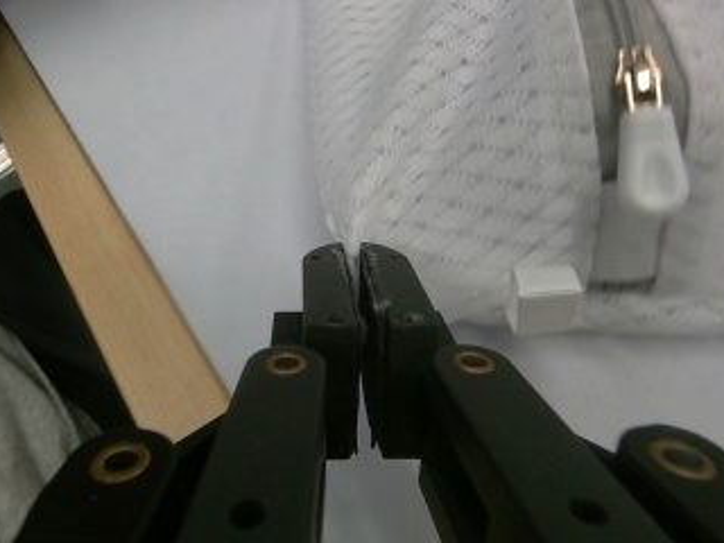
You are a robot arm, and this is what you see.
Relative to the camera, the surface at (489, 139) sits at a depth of 13.6 cm.
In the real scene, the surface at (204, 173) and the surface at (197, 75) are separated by 4.4 cm, point to point.
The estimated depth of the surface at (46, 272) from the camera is 20.4 cm.
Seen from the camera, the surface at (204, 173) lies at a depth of 15.8 cm.
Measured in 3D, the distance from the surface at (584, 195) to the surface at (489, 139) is 2.9 cm.
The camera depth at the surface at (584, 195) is 13.3 cm.
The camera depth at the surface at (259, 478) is 5.0 cm.
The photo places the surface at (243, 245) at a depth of 14.5 cm.
